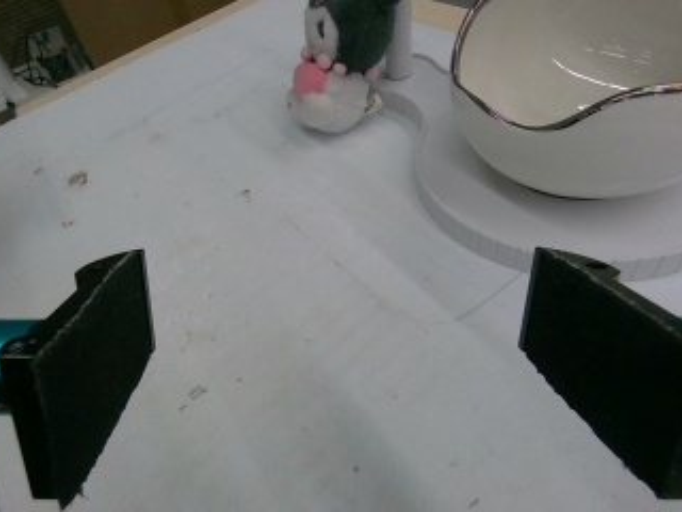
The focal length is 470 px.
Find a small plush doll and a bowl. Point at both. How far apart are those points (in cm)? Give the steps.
Small plush doll: at (348, 26), depth ≈ 28.5 cm
Bowl: at (619, 131), depth ≈ 17.7 cm
Difference in the image plane ≈ 13.0 cm
Depth difference = 28.5 - 17.7 = 10.8 cm
Straight-line distance = √(difference in the image plane² + depth difference²) = √(13.0² + 10.8²) = 16.9 cm
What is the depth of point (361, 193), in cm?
29.3
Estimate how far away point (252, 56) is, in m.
0.462
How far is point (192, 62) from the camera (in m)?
0.484
